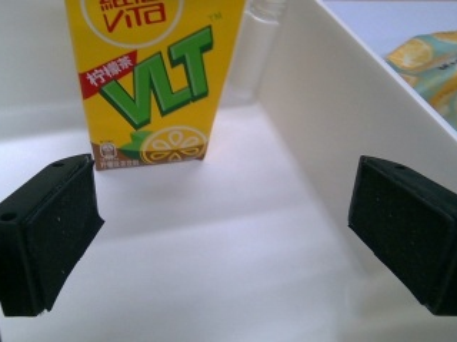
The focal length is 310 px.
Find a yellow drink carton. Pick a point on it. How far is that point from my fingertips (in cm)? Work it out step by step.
Where the fingertips would meet: pixel (232, 176), depth ≈ 11.2 cm
Yellow drink carton: pixel (154, 44), depth ≈ 11.9 cm
Forward = object depth - fingertip depth = 11.9 - 11.2 = 0.7 cm
Right of the fingertips ≈ -2.9 cm
Down from the fingertips ≈ -5.1 cm
Distance = √(forward² + right² + down²) = √(0.7² + (-2.9)² + (-5.1)²) = 5.9 cm
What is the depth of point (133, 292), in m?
0.141
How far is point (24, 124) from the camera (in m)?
0.185
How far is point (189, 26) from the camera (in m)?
0.116
